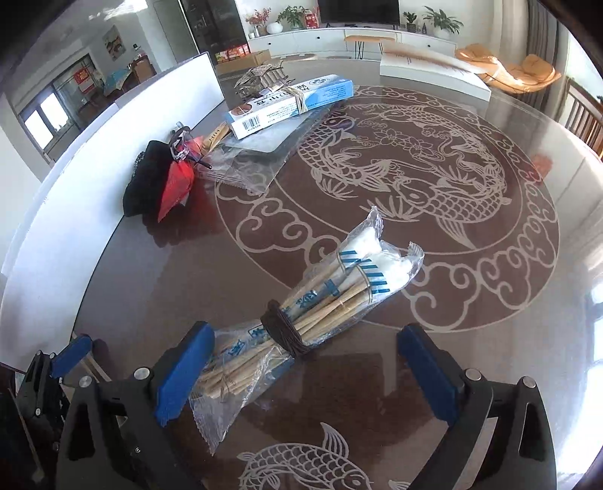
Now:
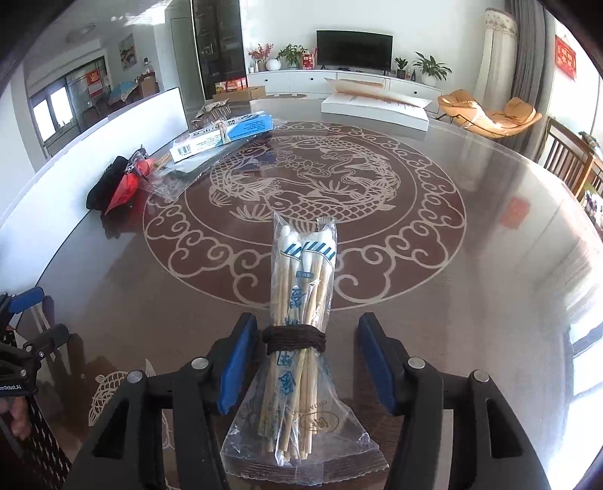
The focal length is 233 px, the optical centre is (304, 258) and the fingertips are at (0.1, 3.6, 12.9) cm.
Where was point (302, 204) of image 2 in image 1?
[438, 197]
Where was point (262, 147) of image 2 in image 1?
[346, 117]
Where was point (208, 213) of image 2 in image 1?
[332, 210]
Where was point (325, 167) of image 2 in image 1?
[433, 147]
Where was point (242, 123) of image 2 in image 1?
[321, 88]
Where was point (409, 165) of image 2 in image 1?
[500, 147]
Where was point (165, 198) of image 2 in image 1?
[246, 188]
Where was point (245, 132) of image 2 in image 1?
[324, 100]
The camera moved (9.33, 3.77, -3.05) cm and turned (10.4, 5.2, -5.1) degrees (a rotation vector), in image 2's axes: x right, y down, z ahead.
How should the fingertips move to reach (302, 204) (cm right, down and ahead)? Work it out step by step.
Same point in image 1: (438, 197)
Lens distortion: too large to triangulate
Depth by eye ≈ 19.7 cm
Right of the camera = (x - centre x) * depth / focal length = (302 - 304) * 19.7 / 233 = -0.2 cm
Down from the camera = (y - centre y) * depth / focal length = (204 - 258) * 19.7 / 233 = -4.6 cm
From the fingertips = (right, down, depth) - fingertips = (-0.2, -4.6, 19.7) - (0.1, 3.6, 12.9) = (-0.3, -8.2, 6.8) cm
Would closing now pinch that exact spot? no
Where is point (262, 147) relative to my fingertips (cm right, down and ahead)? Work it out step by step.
Same point in image 1: (346, 117)
Lens distortion: too large to triangulate
Depth by eye ≈ 28.1 cm
Right of the camera ≈ -5.7 cm
Down from the camera ≈ -14.8 cm
From the fingertips = (right, down, depth) - fingertips = (-5.7, -14.8, 28.1) - (0.1, 3.6, 12.9) = (-5.8, -18.4, 15.2) cm
Would closing now pinch that exact spot? no
